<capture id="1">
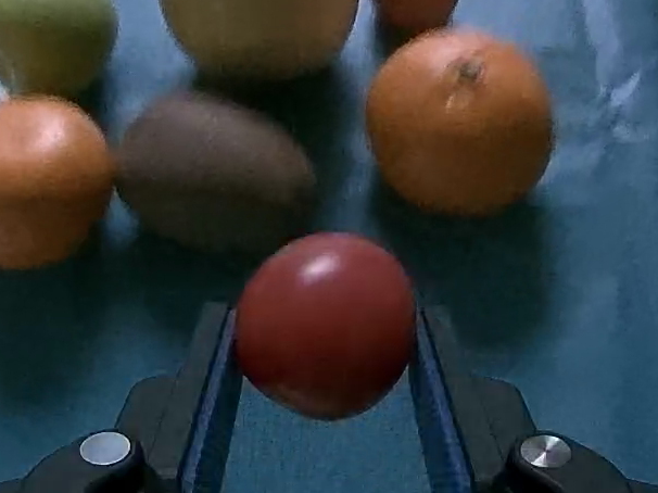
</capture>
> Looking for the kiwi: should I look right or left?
Left.
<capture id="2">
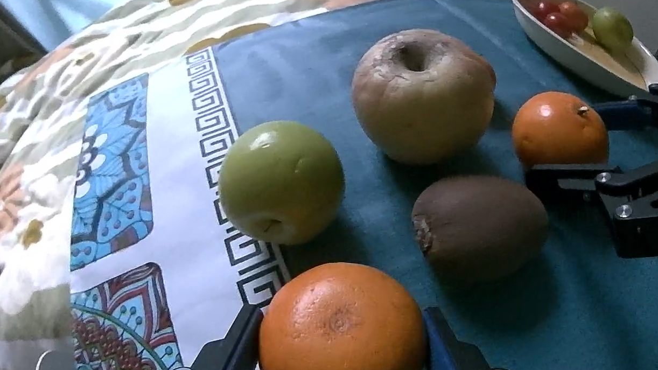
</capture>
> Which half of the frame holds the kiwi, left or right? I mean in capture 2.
Right.
